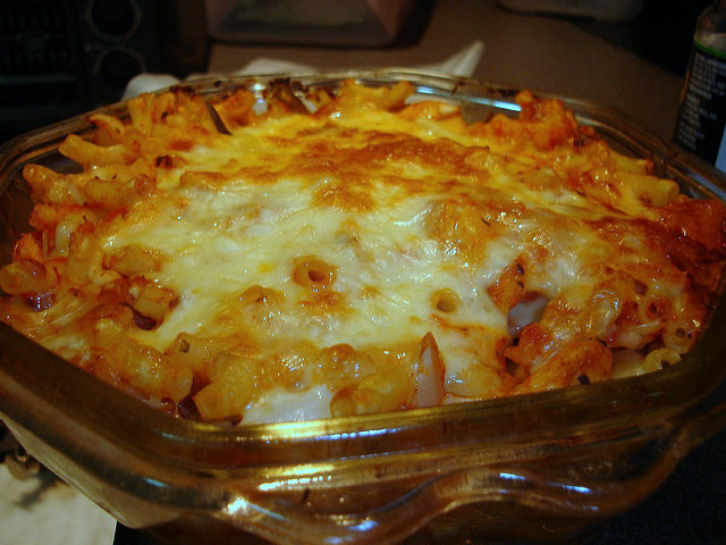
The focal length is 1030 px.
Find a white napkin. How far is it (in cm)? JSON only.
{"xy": [281, 67], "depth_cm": 49.0}
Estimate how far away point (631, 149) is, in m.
0.371
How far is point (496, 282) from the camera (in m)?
0.291
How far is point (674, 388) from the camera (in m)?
0.253
